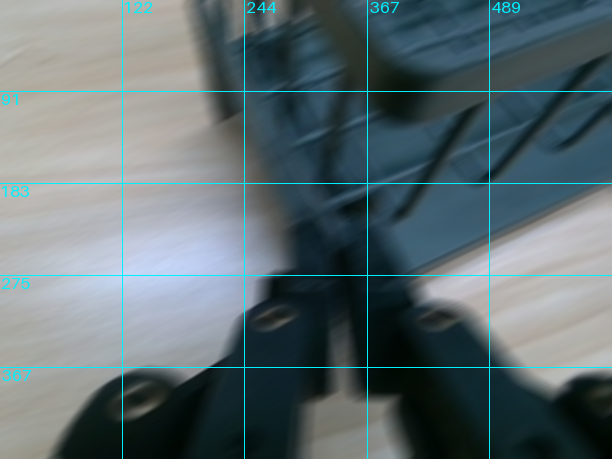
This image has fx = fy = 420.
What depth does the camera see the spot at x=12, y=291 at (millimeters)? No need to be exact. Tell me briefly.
Approximately 133 mm.

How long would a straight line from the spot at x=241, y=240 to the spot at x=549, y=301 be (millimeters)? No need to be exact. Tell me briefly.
They're about 110 mm apart.

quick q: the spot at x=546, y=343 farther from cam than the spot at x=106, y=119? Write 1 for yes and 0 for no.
0

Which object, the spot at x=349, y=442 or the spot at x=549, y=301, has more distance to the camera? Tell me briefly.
The spot at x=549, y=301 lies farther out.

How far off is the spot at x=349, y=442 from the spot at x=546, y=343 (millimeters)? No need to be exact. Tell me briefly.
Close to 74 mm.

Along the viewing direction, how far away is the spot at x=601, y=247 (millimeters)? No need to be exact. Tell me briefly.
Around 158 mm.

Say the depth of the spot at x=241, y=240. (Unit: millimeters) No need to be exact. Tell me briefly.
Somewhere near 148 mm.

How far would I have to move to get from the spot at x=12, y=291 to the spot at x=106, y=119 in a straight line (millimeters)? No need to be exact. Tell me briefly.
Estimated: 75 mm.

